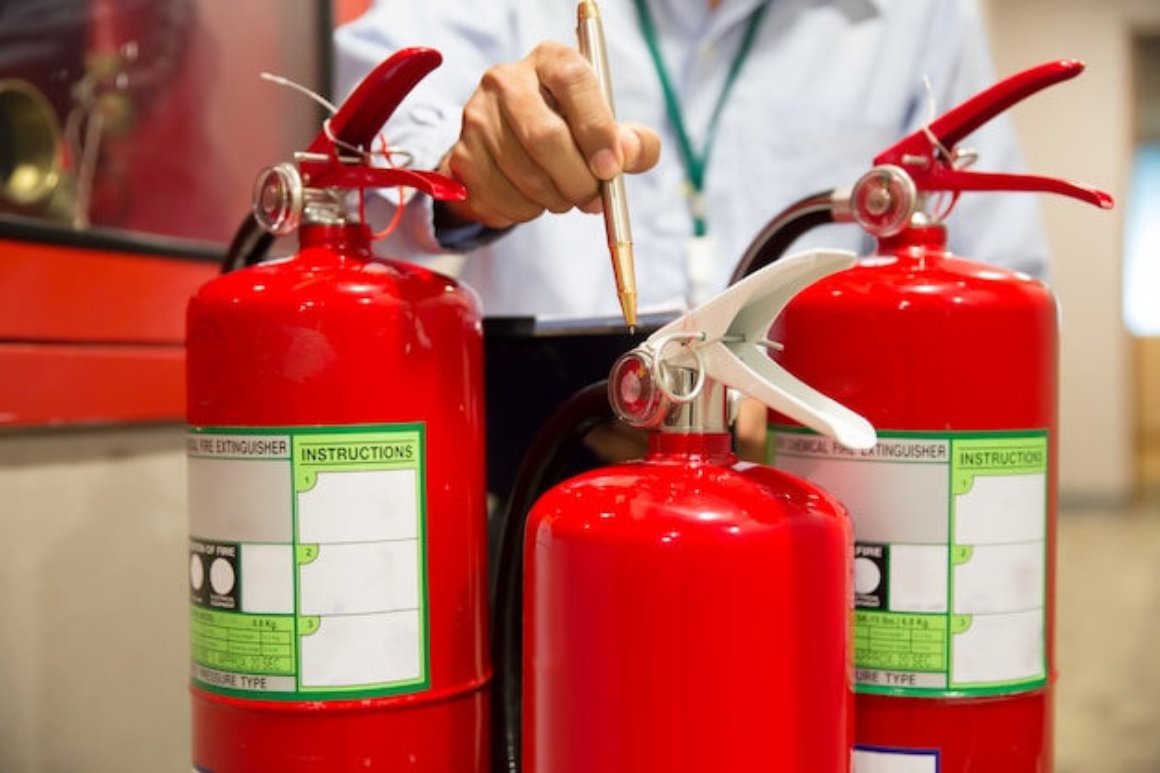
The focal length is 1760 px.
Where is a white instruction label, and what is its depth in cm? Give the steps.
Pixel: (308, 562)
Edge pixels: (299, 429), (317, 699)
Size in the image = sqrt((317 - 299)**2 + (699 - 429)**2) = 271 px
True size ~ 13.7 cm
Distance = focal length * true size / size in the image = 1760 * 13.7 / 271 = 89.0 cm
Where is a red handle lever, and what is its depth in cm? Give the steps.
Pixel: (964, 121)
Edge pixels: (877, 164), (1083, 71)
Size in the image = sqrt((1083 - 877)**2 + (164 - 71)**2) = 226 px
True size ~ 12.0 cm
Distance = focal length * true size / size in the image = 1760 * 12.0 / 226 = 93.5 cm
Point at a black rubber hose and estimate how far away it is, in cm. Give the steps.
Pixel: (784, 232)
Edge pixels: (729, 280), (832, 193)
Size in the image = sqrt((832 - 729)**2 + (280 - 193)**2) = 135 px
True size ~ 7.8 cm
Distance = focal length * true size / size in the image = 1760 * 7.8 / 135 = 101.7 cm
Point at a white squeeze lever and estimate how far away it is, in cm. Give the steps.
Pixel: (747, 345)
Edge pixels: (697, 306), (875, 432)
Size in the image = sqrt((875 - 697)**2 + (432 - 306)**2) = 218 px
True size ~ 10.5 cm
Distance = focal length * true size / size in the image = 1760 * 10.5 / 218 = 84.8 cm
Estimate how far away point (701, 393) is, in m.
0.861
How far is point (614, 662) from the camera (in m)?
0.811
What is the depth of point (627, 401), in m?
0.862
